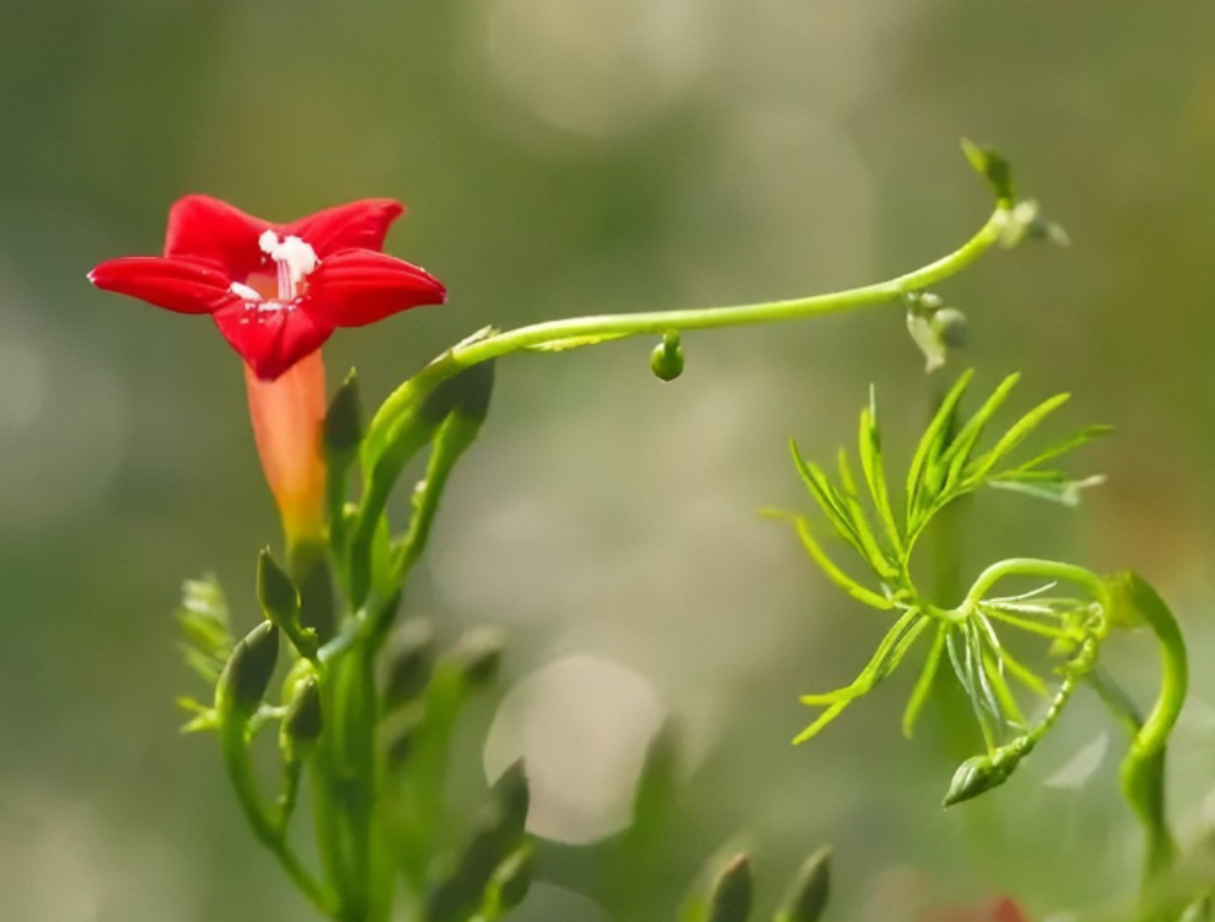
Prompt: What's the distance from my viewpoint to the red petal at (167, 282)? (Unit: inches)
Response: The red petal at (167, 282) sits about 4.8 in away.

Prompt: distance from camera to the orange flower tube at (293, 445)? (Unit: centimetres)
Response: It's roughly 13.3 cm from the lens.

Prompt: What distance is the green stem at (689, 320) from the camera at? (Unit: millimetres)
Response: About 118 mm from the camera.

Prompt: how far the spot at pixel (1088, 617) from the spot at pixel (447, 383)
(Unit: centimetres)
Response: My estimate is 4.2 cm.

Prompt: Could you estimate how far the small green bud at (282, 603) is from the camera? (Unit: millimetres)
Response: Roughly 121 mm from the viewpoint.

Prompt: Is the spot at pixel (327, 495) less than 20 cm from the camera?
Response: Yes

